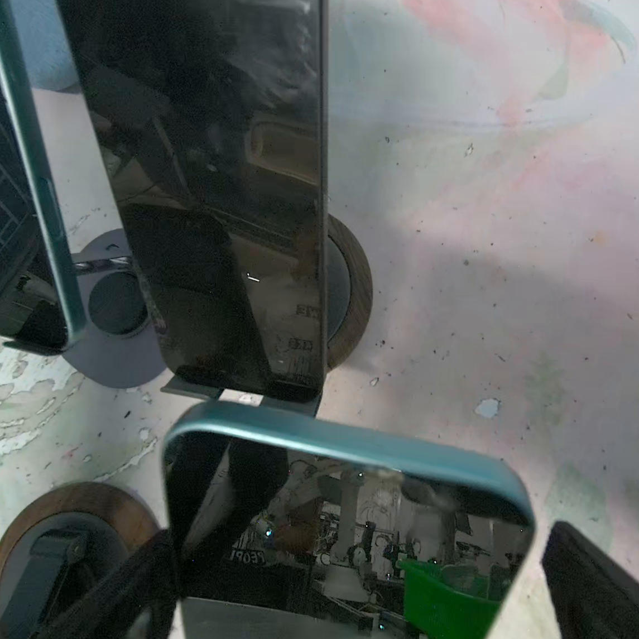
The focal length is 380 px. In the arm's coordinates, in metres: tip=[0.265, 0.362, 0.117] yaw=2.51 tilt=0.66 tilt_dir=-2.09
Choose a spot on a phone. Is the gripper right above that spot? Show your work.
Phone: at (201, 59)
Going straight down, the gripper lands at: (352, 544)
Error right in the picture ≈ -0.037 m
Error up in the picture ≈ 0.114 m
Picture right, in the arm's axes = (cos(yaw), sin(yaw)) = (cos(2.51), sin(2.51)) = (-0.807, 0.590)
Picture up, in the arm's axes = (-sin(yaw), cos(yaw)) = (-0.590, -0.807)
Move = error right * picture right + error up * picture up = -0.037 * (-0.807, 0.590) + 0.114 * (-0.590, -0.807) = (-0.037, -0.114) m
Target = tip + move = (0.265, 0.362) + (-0.037, -0.114) = (0.228, 0.248) m
Distance to move = sqrt((-0.037)^2 + (-0.114)^2) = 0.120 m
Lined up (within 0.02 m)? 0.120 >= 0.02, so no
